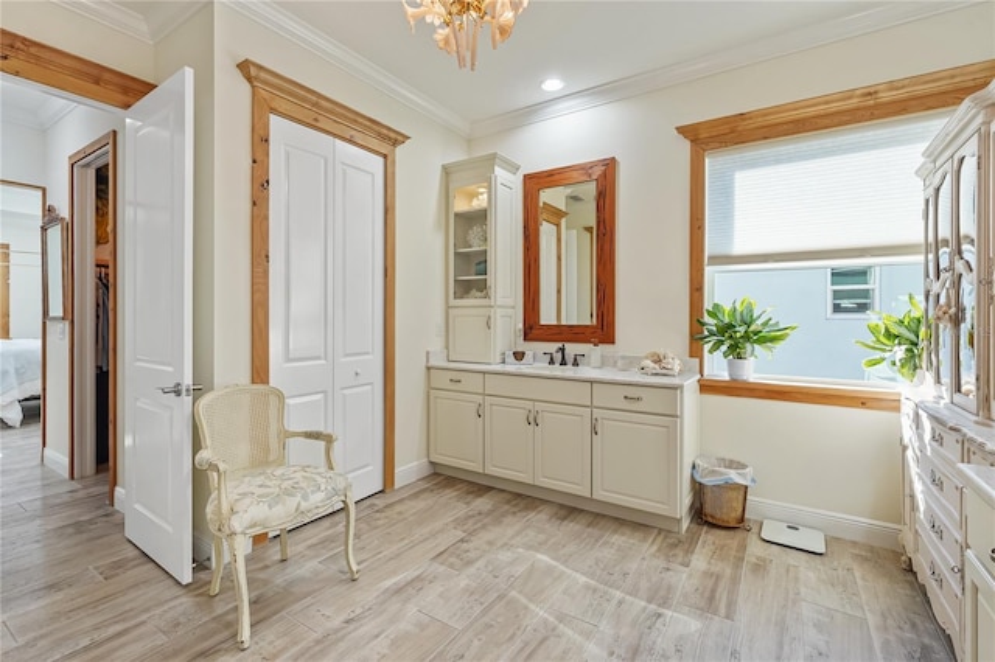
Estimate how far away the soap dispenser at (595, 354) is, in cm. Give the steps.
Opposite edges: (596, 338), (596, 368)
Physical size: about 22.9 cm
Size in the image = 368 - 338 = 30 px
Focal length: about 460 px
Depth = focal length * physical size / size in the image = 460 * 22.9 / 30 = 351.1 cm
